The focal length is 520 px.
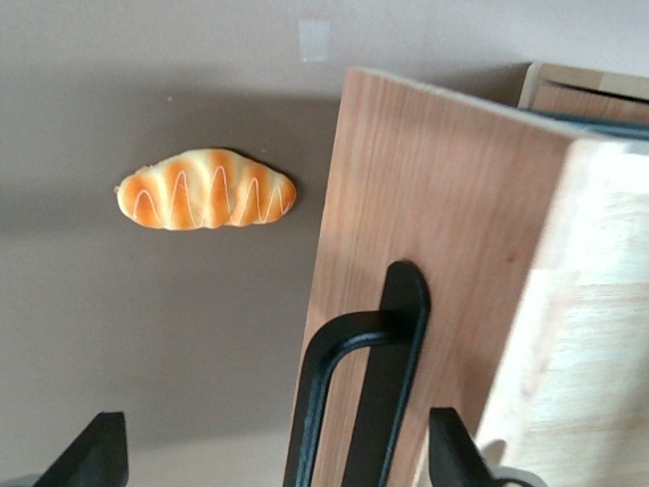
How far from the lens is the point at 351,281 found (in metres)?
0.235

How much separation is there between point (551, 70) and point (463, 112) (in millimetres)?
342

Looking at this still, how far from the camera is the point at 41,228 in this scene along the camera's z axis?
1.265 ft

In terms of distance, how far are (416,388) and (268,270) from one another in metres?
0.293

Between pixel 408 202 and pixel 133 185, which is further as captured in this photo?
pixel 133 185

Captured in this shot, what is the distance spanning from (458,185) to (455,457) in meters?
0.078

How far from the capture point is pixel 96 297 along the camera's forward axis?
421mm

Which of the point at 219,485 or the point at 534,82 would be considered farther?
the point at 219,485

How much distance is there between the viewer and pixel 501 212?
0.456 feet

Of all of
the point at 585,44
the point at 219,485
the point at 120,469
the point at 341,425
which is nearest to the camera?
the point at 120,469

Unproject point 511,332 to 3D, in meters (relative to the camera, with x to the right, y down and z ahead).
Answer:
(0.049, 0.023, 0.135)

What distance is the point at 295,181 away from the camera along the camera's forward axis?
43.5 centimetres

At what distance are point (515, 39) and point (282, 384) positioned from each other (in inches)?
15.29

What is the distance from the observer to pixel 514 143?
13.3 cm

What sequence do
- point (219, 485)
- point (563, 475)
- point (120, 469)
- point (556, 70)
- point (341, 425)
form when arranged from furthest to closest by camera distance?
point (219, 485) → point (556, 70) → point (563, 475) → point (341, 425) → point (120, 469)

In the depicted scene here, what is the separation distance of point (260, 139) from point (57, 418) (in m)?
0.306

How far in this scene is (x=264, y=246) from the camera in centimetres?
45.0

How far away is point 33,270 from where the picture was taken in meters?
0.396

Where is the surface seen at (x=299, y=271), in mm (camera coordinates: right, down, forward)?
(-23, 25, 472)

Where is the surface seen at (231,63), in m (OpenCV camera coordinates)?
(-0.070, -0.136, 0.381)

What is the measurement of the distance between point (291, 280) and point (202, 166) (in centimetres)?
14.6

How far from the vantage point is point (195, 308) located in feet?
1.488

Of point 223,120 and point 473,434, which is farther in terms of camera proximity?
point 223,120
